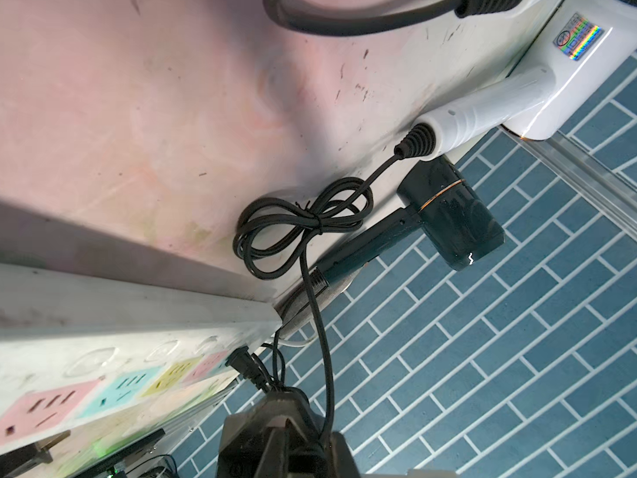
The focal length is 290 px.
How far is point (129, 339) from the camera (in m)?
0.118
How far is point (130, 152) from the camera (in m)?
0.092
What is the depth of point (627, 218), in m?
0.434
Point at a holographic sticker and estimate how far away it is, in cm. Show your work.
Location: (581, 34)
Endpoints: (565, 26), (590, 47)
Size in pixels = √((590 - 565)² + (47 - 26)²) = 33 px
True size ≈ 2.6 cm
Distance = focal length · true size / size in pixels = 290 · 2.6 / 33 = 22.8 cm
